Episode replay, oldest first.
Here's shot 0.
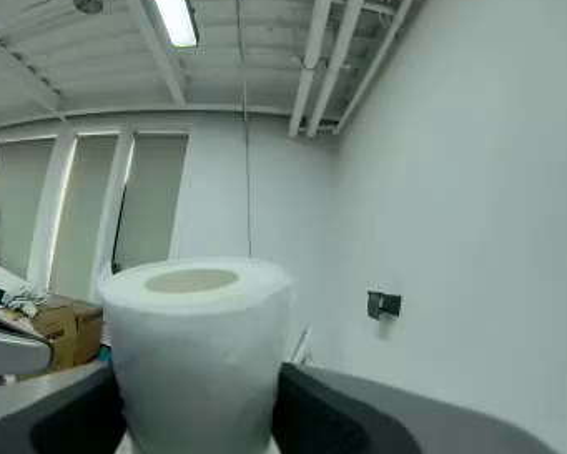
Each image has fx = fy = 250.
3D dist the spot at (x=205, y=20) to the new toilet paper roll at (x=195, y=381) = 7.5 ft.
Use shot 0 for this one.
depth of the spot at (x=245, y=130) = 8.6 ft.
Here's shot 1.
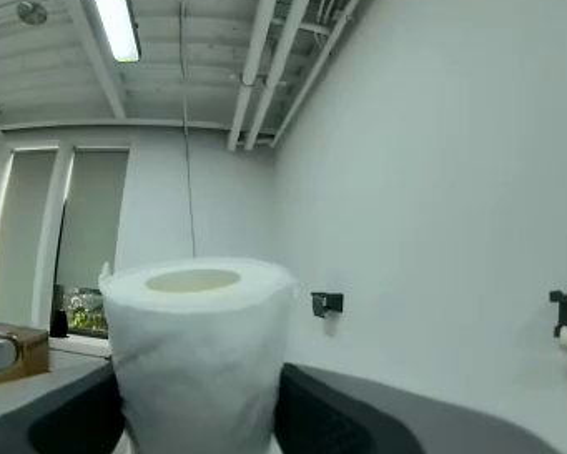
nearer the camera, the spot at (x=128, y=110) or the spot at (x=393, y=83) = The spot at (x=393, y=83).
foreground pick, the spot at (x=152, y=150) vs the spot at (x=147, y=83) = The spot at (x=147, y=83).
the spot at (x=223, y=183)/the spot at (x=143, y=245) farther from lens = The spot at (x=223, y=183).
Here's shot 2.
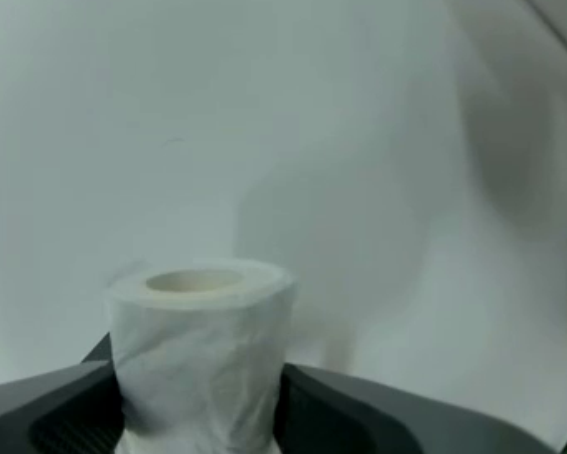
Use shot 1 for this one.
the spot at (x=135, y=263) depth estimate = 6.7 ft.
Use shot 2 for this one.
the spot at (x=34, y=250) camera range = 0.4 ft.
